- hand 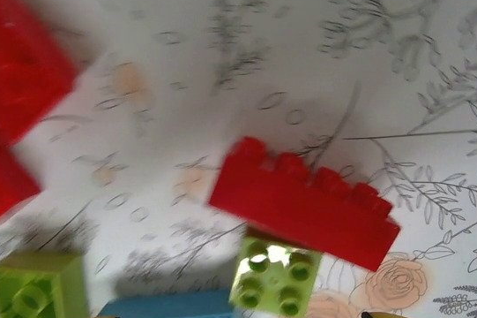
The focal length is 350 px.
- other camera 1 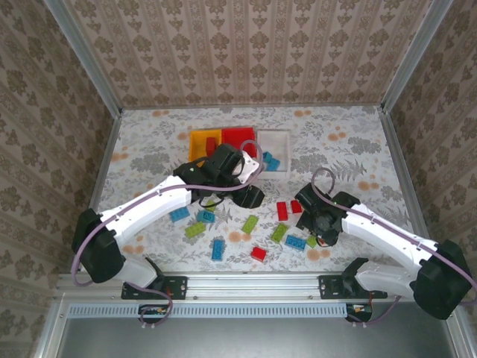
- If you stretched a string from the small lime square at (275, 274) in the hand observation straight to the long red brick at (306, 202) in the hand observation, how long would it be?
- A string stretched from the small lime square at (275, 274) in the hand observation to the long red brick at (306, 202) in the hand observation would measure 3.7 cm.
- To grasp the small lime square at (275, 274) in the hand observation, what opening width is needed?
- The true width of the small lime square at (275, 274) in the hand observation is 3.1 cm.
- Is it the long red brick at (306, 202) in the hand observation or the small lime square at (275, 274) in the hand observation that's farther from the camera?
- Between the long red brick at (306, 202) in the hand observation and the small lime square at (275, 274) in the hand observation, the one lying at greater depth is the small lime square.
